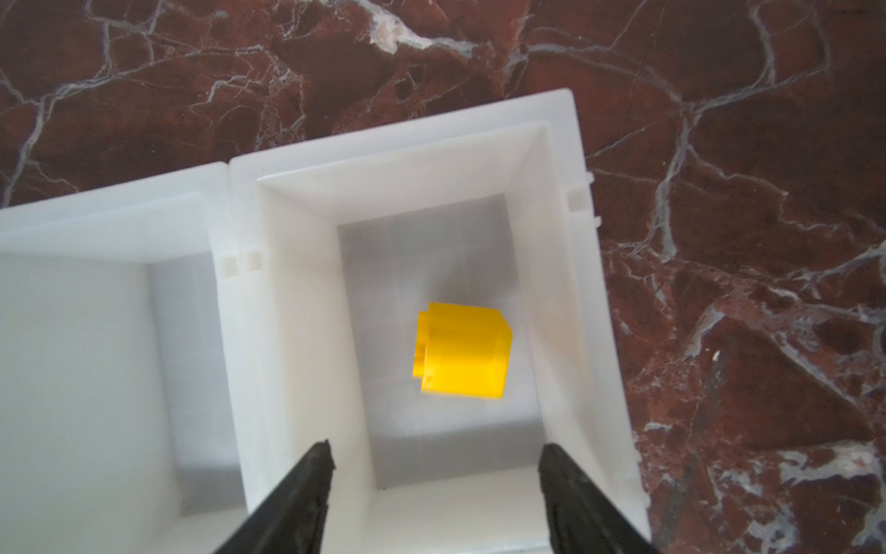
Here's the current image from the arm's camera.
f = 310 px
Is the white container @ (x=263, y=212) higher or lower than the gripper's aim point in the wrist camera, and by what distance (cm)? 5.8 up
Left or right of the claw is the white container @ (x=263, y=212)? left
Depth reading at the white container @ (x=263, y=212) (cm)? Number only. 10.9
